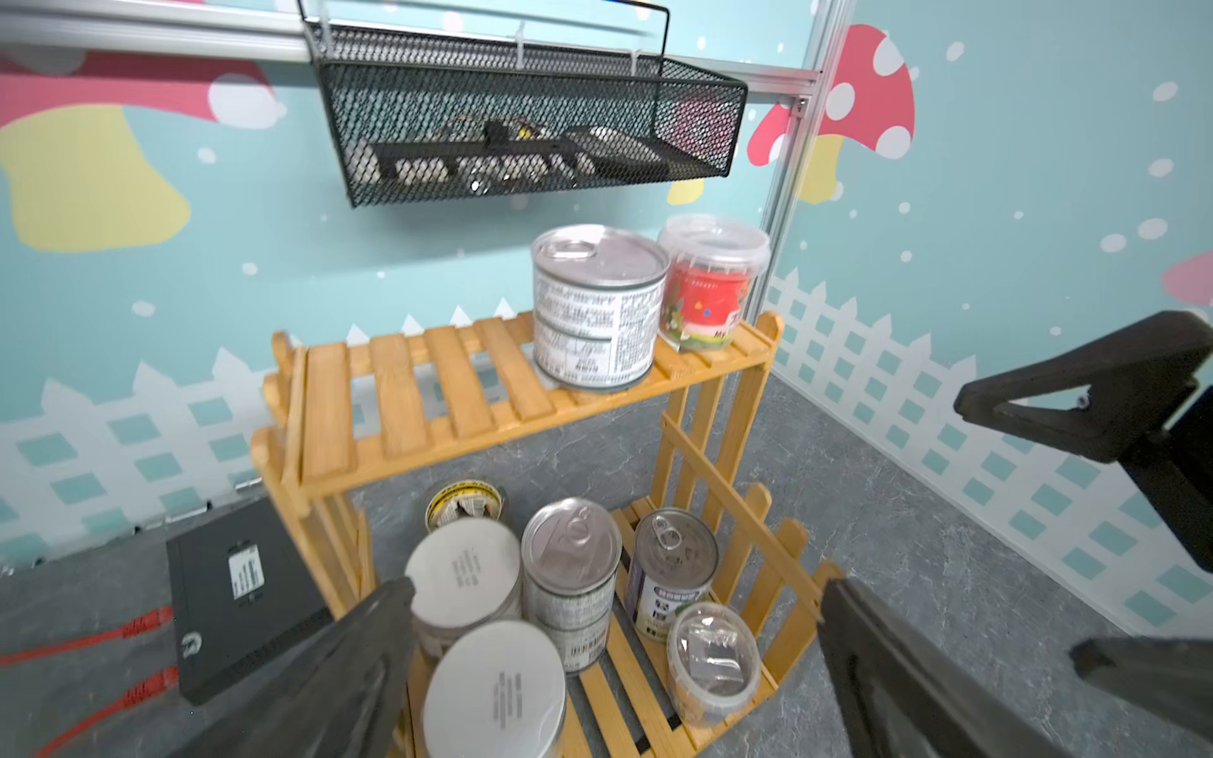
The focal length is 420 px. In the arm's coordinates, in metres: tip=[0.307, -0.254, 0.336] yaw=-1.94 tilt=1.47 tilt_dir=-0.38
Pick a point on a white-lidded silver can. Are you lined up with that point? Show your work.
White-lidded silver can: pixel (496, 689)
Spot straight below the gripper: below the picture
Gap right in the picture ≈ -0.057 m
Gap up in the picture ≈ 0.065 m
Picture right, in the arm's axes = (cos(yaw), sin(yaw)) = (cos(-1.94), sin(-1.94)) = (-0.361, -0.933)
Picture up, in the arm's axes = (-sin(yaw), cos(yaw)) = (0.933, -0.361)
Move = gap right * picture right + gap up * picture up = -0.057 * (-0.361, -0.933) + 0.065 * (0.933, -0.361) = (0.081, 0.030) m
Target = tip + move = (0.307, -0.254) + (0.081, 0.030) = (0.388, -0.224) m
Distance to move = sqrt(0.081^2 + 0.030^2) = 0.086 m
Lined up (within 0.02 m)? 0.086 >= 0.02, so no
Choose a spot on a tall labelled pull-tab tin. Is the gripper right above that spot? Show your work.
Tall labelled pull-tab tin: pixel (571, 551)
Spot straight below the gripper: below the picture
Gap right in the picture ≈ -0.017 m
Gap up in the picture ≈ 0.144 m
Picture right, in the arm's axes = (cos(yaw), sin(yaw)) = (cos(-1.94), sin(-1.94)) = (-0.361, -0.933)
Picture up, in the arm's axes = (-sin(yaw), cos(yaw)) = (0.933, -0.361)
Move = gap right * picture right + gap up * picture up = -0.017 * (-0.361, -0.933) + 0.144 * (0.933, -0.361) = (0.140, -0.036) m
Target = tip + move = (0.307, -0.254) + (0.140, -0.036) = (0.447, -0.290) m
Distance to move = sqrt(0.140^2 + (-0.036)^2) = 0.145 m
Lined up (within 0.02 m)? 0.145 >= 0.02, so no
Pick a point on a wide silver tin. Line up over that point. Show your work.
Wide silver tin: pixel (596, 302)
Spot straight below the gripper: below the picture
Gap right in the picture ≈ -0.008 m
Gap up in the picture ≈ 0.134 m
Picture right, in the arm's axes = (cos(yaw), sin(yaw)) = (cos(-1.94), sin(-1.94)) = (-0.361, -0.933)
Picture up, in the arm's axes = (-sin(yaw), cos(yaw)) = (0.933, -0.361)
Move = gap right * picture right + gap up * picture up = -0.008 * (-0.361, -0.933) + 0.134 * (0.933, -0.361) = (0.128, -0.041) m
Target = tip + move = (0.307, -0.254) + (0.128, -0.041) = (0.435, -0.295) m
Distance to move = sqrt(0.128^2 + (-0.041)^2) = 0.134 m
Already lined up (within 0.02 m)? 0.134 >= 0.02, so no
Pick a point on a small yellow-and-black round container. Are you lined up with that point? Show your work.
Small yellow-and-black round container: pixel (463, 501)
Spot straight below the gripper: below the picture
Gap right in the picture ≈ -0.151 m
Gap up in the picture ≈ 0.283 m
Picture right, in the arm's axes = (cos(yaw), sin(yaw)) = (cos(-1.94), sin(-1.94)) = (-0.361, -0.933)
Picture up, in the arm's axes = (-sin(yaw), cos(yaw)) = (0.933, -0.361)
Move = gap right * picture right + gap up * picture up = -0.151 * (-0.361, -0.933) + 0.283 * (0.933, -0.361) = (0.319, 0.039) m
Target = tip + move = (0.307, -0.254) + (0.319, 0.039) = (0.626, -0.215) m
Distance to move = sqrt(0.319^2 + 0.039^2) = 0.321 m
Lined up (within 0.02 m)? 0.321 >= 0.02, so no
